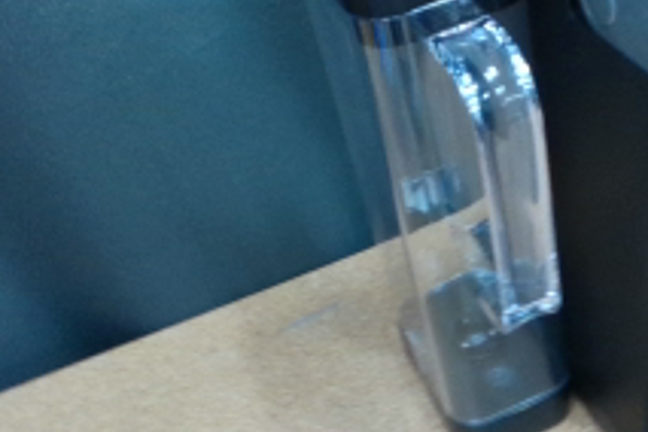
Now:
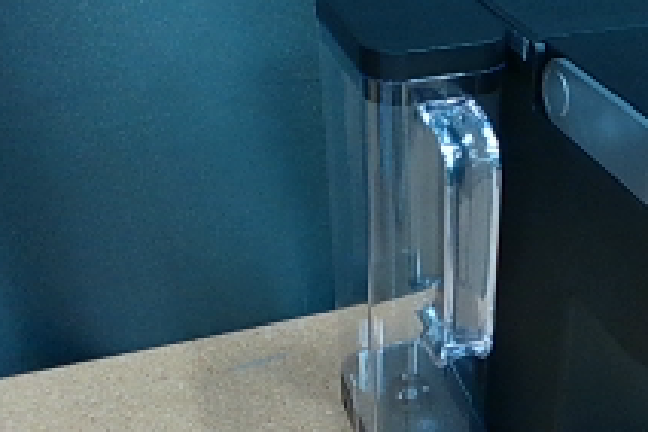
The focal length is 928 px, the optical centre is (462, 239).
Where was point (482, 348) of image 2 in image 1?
[549, 305]
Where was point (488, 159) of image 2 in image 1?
[520, 94]
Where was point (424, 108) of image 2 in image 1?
[432, 41]
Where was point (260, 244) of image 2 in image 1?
[286, 189]
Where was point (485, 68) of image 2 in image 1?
out of view
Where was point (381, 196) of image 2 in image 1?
[400, 151]
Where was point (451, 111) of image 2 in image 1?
[466, 40]
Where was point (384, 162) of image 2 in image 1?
[396, 112]
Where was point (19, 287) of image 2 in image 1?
[37, 279]
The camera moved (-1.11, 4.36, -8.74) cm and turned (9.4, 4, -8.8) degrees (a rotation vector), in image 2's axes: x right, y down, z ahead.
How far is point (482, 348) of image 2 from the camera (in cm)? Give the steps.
In image 1: (549, 305)
Lens distortion: small
With the camera's turn undone = (549, 305) rotated by (-9.4, -4, 8.8) degrees = (462, 468)
Parallax in y = 468 − 348 = 120 px
Pixels from centre = 468 − 239 = 229 px
Depth = (focal length × move down − pixels from centre × move ahead) / parallax = (928 × 4.36 − 229 × (-8.74)) / 120 = (4046.08 − (-2001.46)) / 120 = 6047.54 / 120 = 50.4 cm
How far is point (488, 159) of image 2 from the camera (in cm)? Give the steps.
In image 1: (520, 94)
Lens distortion: small
With the camera's turn undone = (520, 94) rotated by (-9.4, -4, 8.8) degrees = (465, 253)
Parallax in y = 253 − 159 = 94 px
Pixels from centre = 253 − 239 = 14 px
Depth = (focal length × move down − pixels from centre × move ahead) / parallax = (928 × 4.36 − 14 × (-8.74)) / 94 = (4046.08 − (-122.36)) / 94 = 4168.44 / 94 = 44.3 cm
